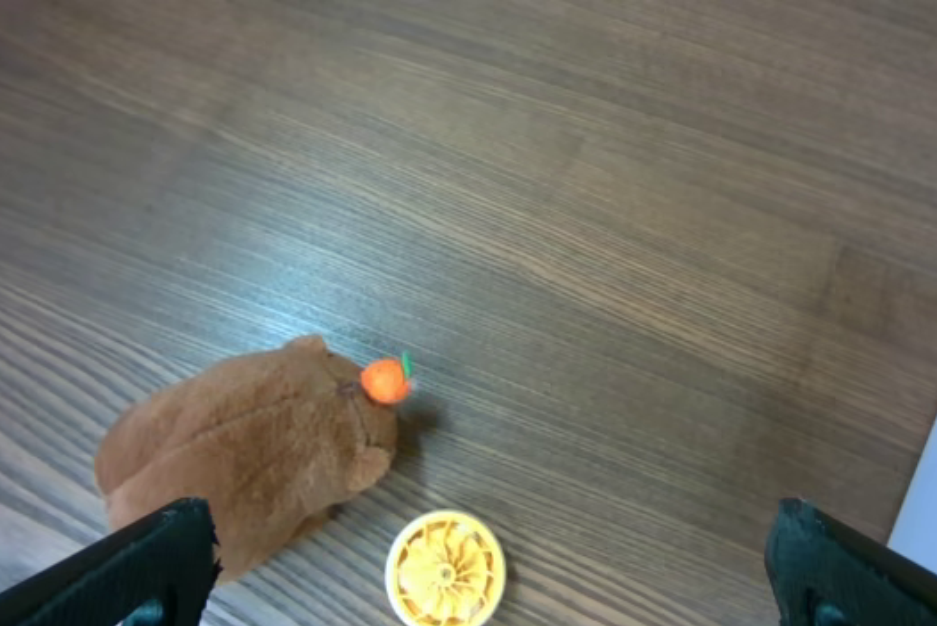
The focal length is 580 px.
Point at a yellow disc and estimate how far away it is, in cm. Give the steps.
Location: (444, 560)
Edge pixels: (392, 548), (497, 600)
Apparent size = √((497 - 392)² + (600 - 548)²) = 117 px
True size ≈ 5.0 cm
Distance from the camera = focal length · true size / apparent size = 580 · 5.0 / 117 = 24.8 cm
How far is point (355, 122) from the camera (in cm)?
34.9
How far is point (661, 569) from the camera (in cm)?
27.1
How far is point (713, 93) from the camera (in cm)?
36.7
